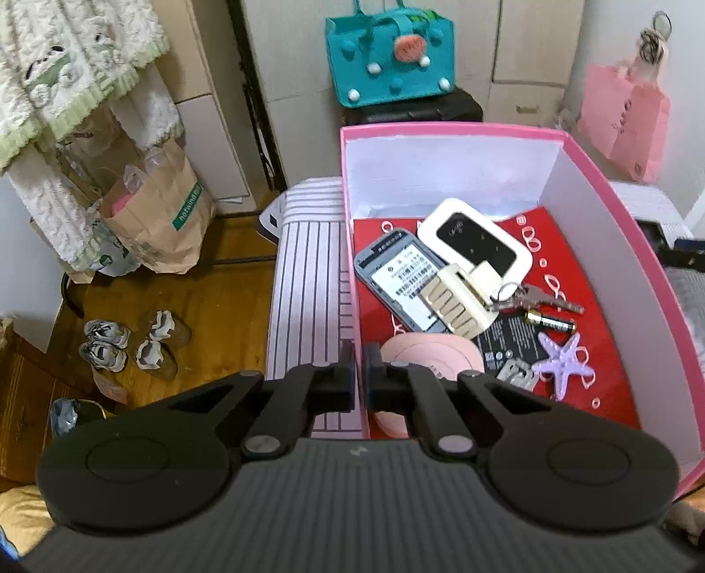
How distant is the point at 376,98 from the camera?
714 millimetres

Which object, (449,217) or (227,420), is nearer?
(227,420)

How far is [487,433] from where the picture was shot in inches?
2.58

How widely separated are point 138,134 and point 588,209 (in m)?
1.089

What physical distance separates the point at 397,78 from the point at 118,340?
120.2 cm

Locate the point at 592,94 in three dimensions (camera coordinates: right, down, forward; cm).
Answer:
(72.6, -54.3, 70.2)

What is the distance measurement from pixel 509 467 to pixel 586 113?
113.0 cm

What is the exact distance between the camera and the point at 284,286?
0.923 ft

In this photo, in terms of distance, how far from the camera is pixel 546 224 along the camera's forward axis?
28.1 centimetres

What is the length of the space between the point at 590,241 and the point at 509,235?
0.080m

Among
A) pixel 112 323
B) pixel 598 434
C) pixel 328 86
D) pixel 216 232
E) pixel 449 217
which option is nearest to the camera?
pixel 598 434

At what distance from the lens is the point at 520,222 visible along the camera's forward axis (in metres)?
0.290

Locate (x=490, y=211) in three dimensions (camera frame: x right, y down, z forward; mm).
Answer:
(131, -59, 300)

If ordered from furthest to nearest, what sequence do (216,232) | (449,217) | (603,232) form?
1. (216,232)
2. (449,217)
3. (603,232)

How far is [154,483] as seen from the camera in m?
0.042

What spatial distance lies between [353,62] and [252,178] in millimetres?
710

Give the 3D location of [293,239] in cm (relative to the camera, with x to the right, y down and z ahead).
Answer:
(-6.0, -3.1, 31.1)

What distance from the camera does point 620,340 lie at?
0.192 meters

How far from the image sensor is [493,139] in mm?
243

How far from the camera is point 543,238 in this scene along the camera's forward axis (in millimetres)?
274

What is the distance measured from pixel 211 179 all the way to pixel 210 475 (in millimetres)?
1266

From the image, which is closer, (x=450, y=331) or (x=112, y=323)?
(x=450, y=331)
